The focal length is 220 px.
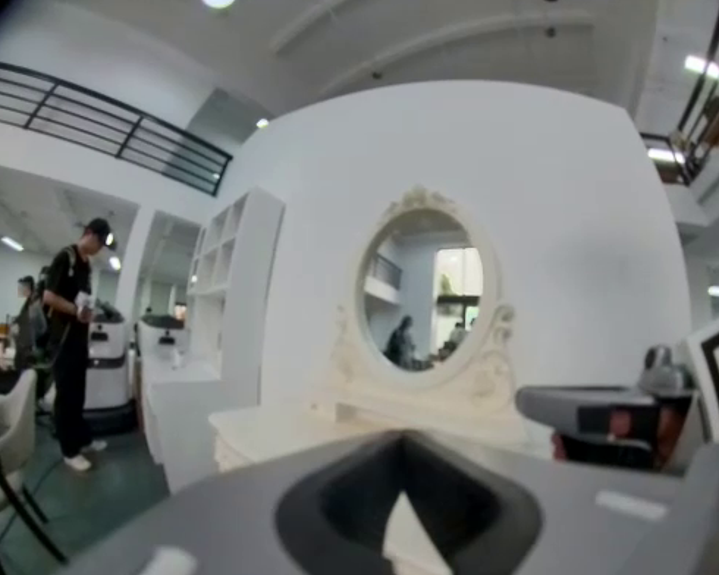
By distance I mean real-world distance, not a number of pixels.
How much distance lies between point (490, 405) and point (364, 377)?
0.427 m

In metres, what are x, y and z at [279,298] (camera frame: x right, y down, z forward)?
(-0.451, 0.055, 1.240)

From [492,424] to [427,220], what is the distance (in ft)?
2.240

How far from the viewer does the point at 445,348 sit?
614mm

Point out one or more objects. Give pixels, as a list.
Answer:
- oval mirror (421,288)

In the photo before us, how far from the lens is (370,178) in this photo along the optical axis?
102.8 centimetres

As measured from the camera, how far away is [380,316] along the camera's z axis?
799 mm

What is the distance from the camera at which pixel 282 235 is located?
1.389m

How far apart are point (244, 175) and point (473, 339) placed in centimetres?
282.5

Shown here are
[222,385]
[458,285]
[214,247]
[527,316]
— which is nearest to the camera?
[527,316]

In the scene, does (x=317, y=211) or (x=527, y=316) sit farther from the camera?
(x=317, y=211)

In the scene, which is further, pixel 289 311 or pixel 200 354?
pixel 200 354

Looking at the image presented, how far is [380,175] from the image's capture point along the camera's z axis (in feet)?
3.257

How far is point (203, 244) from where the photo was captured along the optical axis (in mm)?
1602

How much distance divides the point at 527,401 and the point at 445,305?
21.69 inches

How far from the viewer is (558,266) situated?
0.483 m

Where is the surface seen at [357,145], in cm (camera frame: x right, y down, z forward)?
(-3.3, -79.7, 117.5)

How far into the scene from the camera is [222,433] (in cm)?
49.2
